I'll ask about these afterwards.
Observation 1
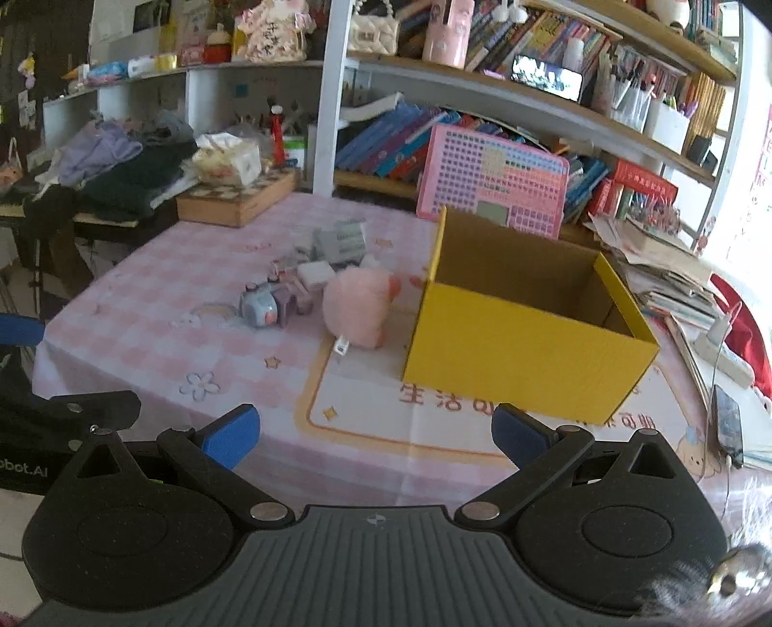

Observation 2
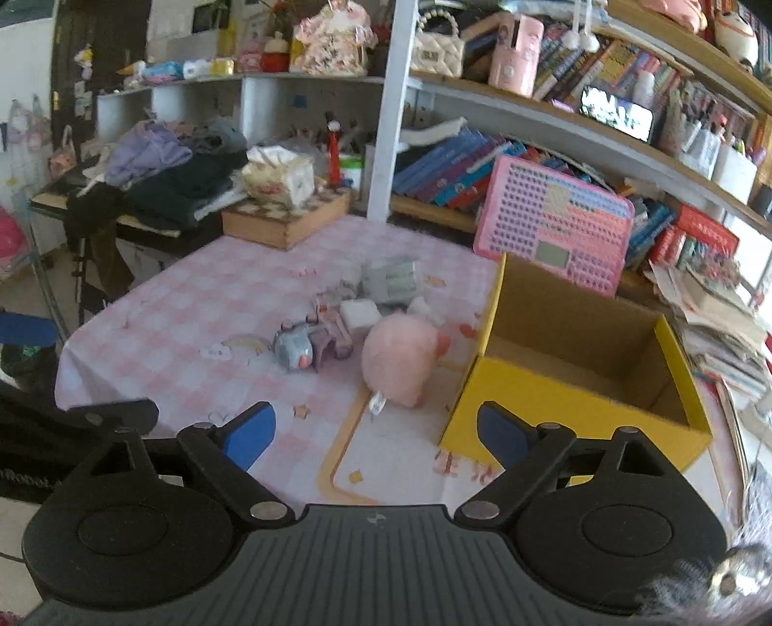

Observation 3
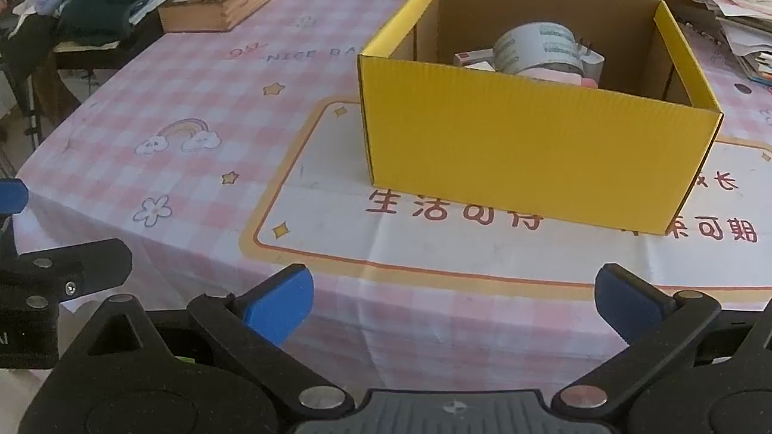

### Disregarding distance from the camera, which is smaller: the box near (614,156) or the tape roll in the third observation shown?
tape roll

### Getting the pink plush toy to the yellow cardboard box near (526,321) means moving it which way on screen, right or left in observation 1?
right

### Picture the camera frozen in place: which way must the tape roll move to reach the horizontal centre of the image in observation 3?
left

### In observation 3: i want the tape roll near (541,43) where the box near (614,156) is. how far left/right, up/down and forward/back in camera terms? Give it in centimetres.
right by 3.0, down by 10.1, back by 9.3

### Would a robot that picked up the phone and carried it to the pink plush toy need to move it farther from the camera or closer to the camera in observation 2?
closer

